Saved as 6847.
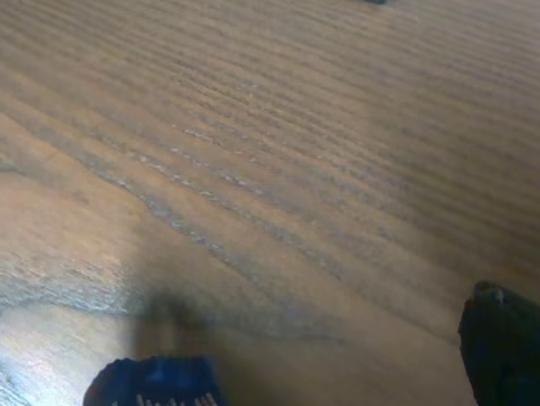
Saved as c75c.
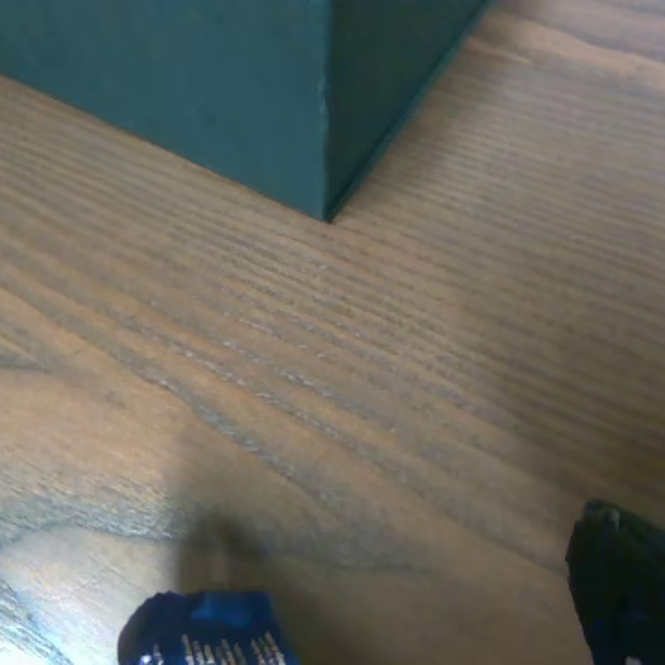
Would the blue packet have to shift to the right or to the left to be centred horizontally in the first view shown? right
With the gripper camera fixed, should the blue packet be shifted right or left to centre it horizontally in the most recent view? right
